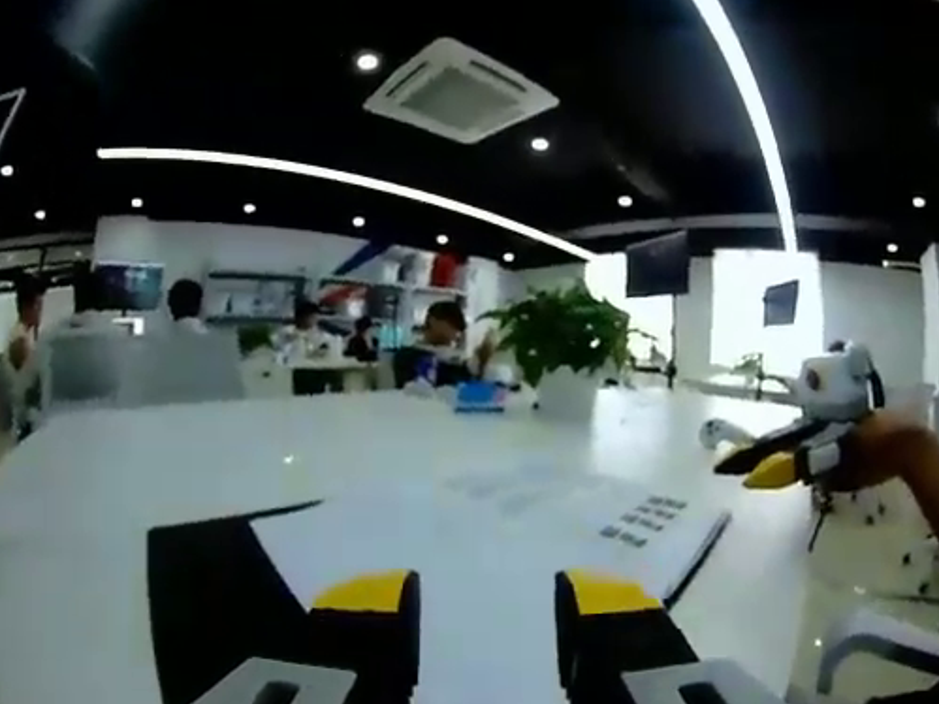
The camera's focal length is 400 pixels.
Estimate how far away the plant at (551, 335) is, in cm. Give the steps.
Actual span ≈ 29.0 cm
Opposite edges: (499, 343), (630, 325)
Span in the image = √((630 - 499)² + (343 - 325)²) = 132 px
Distance = focal length × actual span / span in the image = 400 × 29.0 / 132 = 87.9 cm
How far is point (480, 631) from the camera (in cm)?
20.5
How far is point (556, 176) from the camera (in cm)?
393.5
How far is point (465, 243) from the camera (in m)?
6.415
